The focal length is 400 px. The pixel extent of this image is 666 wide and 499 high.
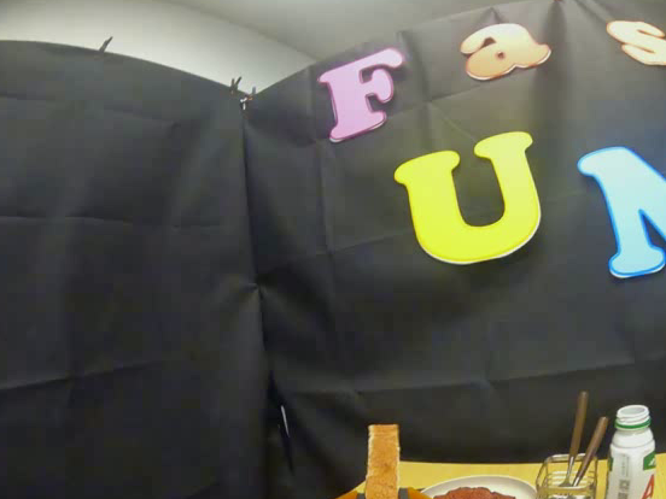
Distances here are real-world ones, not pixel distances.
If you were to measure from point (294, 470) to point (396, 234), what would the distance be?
0.775 m

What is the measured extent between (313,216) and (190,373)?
1.803ft

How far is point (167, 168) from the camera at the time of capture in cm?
96.3

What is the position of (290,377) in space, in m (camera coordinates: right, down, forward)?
(-0.120, 0.384, 0.993)

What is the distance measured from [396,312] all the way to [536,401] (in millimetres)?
376

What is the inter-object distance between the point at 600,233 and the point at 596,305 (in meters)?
0.166

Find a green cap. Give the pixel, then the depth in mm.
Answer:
[632, 440], 266 mm

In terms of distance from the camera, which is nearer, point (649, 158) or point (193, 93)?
point (649, 158)

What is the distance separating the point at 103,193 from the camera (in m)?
0.791

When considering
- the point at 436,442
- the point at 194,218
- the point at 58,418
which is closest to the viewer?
the point at 58,418

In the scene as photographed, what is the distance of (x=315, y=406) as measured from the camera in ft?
3.044

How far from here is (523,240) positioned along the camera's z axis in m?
0.740

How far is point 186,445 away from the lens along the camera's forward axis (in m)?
0.719

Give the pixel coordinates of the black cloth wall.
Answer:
[83, 310]

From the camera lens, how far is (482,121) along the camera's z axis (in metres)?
0.861

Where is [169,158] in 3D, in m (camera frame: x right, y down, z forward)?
(-0.436, -0.299, 0.979)

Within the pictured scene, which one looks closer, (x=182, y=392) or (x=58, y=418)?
(x=58, y=418)

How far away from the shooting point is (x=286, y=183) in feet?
3.734

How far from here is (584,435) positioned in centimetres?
55.4
